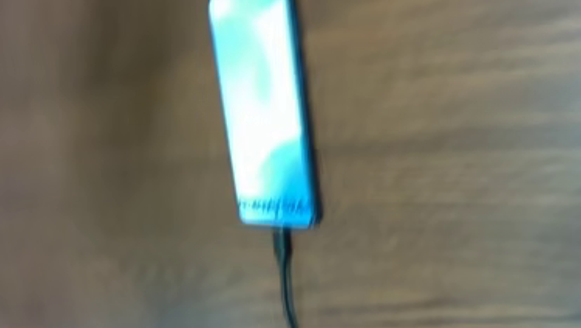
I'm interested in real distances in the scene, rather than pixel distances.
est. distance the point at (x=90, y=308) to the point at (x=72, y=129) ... 0.204m.
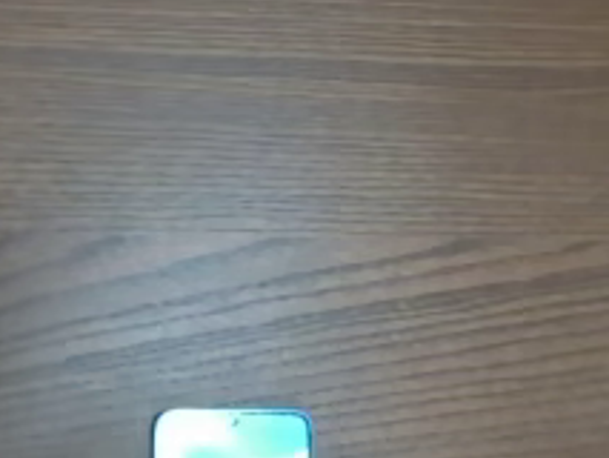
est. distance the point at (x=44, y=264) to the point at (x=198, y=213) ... 0.079m.
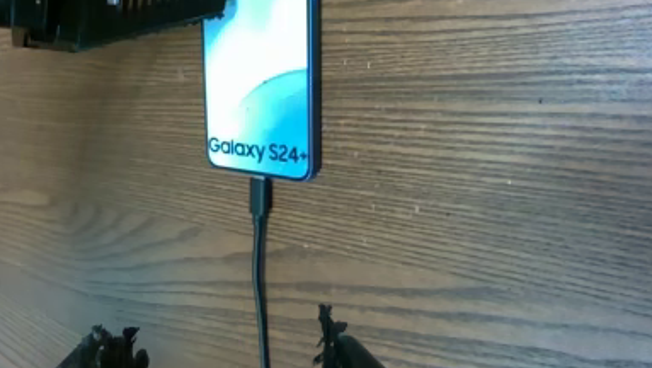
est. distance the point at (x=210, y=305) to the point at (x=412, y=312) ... 0.141m.
